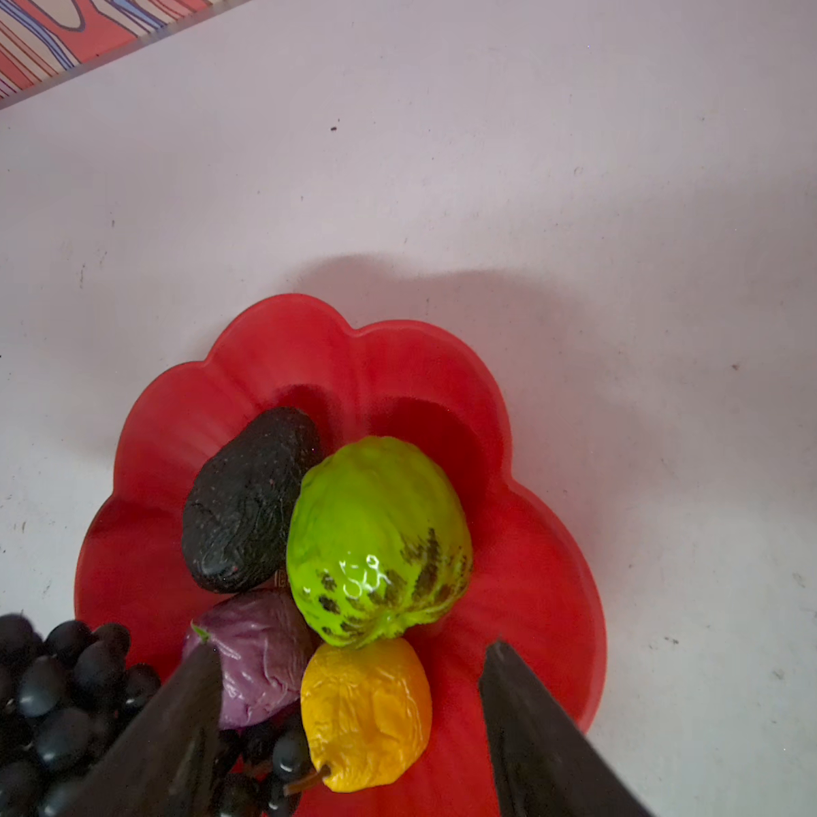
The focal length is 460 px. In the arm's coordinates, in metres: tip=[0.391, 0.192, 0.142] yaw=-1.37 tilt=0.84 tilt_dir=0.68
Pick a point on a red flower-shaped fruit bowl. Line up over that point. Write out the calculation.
Red flower-shaped fruit bowl: at (392, 378)
Spot straight below the gripper: (456, 607)
Offset right in the image ≈ -0.025 m
Offset up in the image ≈ 0.089 m
Image right, in the arm's axes = (cos(yaw), sin(yaw)) = (cos(-1.37), sin(-1.37)) = (0.199, -0.980)
Image up, in the arm's axes = (-sin(yaw), cos(yaw)) = (0.980, 0.199)
Move = offset right × image right + offset up × image up = -0.025 × (0.199, -0.980) + 0.089 × (0.980, 0.199) = (0.082, 0.042) m
Target = tip + move = (0.391, 0.192) + (0.082, 0.042) = (0.473, 0.234) m
Distance to move = √(0.082² + 0.042²) = 0.092 m
Lined up before the move (within 0.02 m)? 0.092 ≥ 0.02, so no
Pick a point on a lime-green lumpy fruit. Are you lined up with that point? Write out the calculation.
Lime-green lumpy fruit: at (378, 546)
Spot straight below the gripper: (456, 607)
Offset right in the image ≈ -0.015 m
Offset up in the image ≈ 0.021 m
Image right, in the arm's axes = (cos(yaw), sin(yaw)) = (cos(-1.37), sin(-1.37)) = (0.199, -0.980)
Image up, in the arm's axes = (-sin(yaw), cos(yaw)) = (0.980, 0.199)
Move = offset right × image right + offset up × image up = -0.015 × (0.199, -0.980) + 0.021 × (0.980, 0.199) = (0.018, 0.019) m
Target = tip + move = (0.391, 0.192) + (0.018, 0.019) = (0.409, 0.211) m
Distance to move = √(0.018² + 0.019²) = 0.026 m
Lined up (within 0.02 m)? 0.026 ≥ 0.02, so no
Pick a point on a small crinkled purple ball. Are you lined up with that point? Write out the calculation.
Small crinkled purple ball: at (256, 628)
Spot straight below the gripper: (456, 607)
Offset right in the image ≈ -0.087 m
Offset up in the image ≈ -0.012 m
Image right, in the arm's axes = (cos(yaw), sin(yaw)) = (cos(-1.37), sin(-1.37)) = (0.199, -0.980)
Image up, in the arm's axes = (-sin(yaw), cos(yaw)) = (0.980, 0.199)
Move = offset right × image right + offset up × image up = -0.087 × (0.199, -0.980) + (-0.012) × (0.980, 0.199) = (-0.029, 0.083) m
Target = tip + move = (0.391, 0.192) + (-0.029, 0.083) = (0.362, 0.275) m
Distance to move = √((-0.029)² + 0.083²) = 0.088 m
Lined up (within 0.02 m)? 0.088 ≥ 0.02, so no
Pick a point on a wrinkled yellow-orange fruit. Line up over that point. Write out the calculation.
Wrinkled yellow-orange fruit: at (365, 693)
Spot straight below the gripper: (456, 607)
Offset right in the image ≈ -0.036 m
Offset up in the image ≈ -0.030 m
Image right, in the arm's axes = (cos(yaw), sin(yaw)) = (cos(-1.37), sin(-1.37)) = (0.199, -0.980)
Image up, in the arm's axes = (-sin(yaw), cos(yaw)) = (0.980, 0.199)
Move = offset right × image right + offset up × image up = -0.036 × (0.199, -0.980) + (-0.030) × (0.980, 0.199) = (-0.037, 0.029) m
Target = tip + move = (0.391, 0.192) + (-0.037, 0.029) = (0.354, 0.221) m
Distance to move = √((-0.037)² + 0.029²) = 0.047 m
Lined up before the move (within 0.02 m)? 0.047 ≥ 0.02, so no
